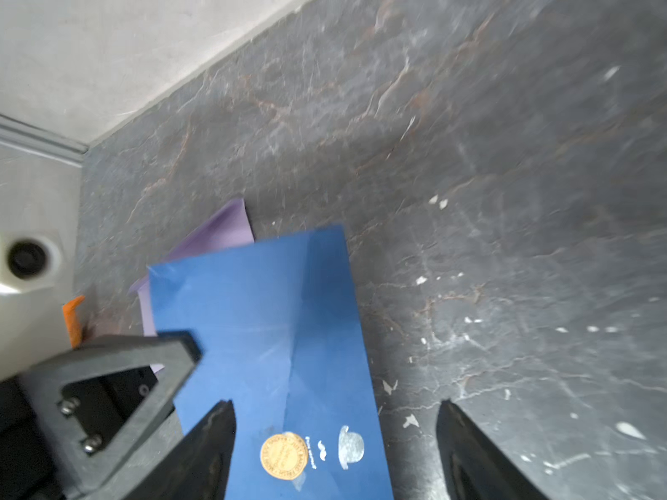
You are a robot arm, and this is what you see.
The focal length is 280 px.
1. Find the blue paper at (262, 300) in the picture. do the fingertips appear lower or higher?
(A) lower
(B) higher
A
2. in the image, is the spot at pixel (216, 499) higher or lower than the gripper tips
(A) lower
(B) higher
A
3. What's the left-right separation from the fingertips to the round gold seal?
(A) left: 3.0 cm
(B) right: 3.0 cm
A
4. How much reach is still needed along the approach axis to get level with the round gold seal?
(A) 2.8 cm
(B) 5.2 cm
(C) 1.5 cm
A
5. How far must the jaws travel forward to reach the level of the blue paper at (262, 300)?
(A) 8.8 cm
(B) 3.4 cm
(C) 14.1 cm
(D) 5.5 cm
D
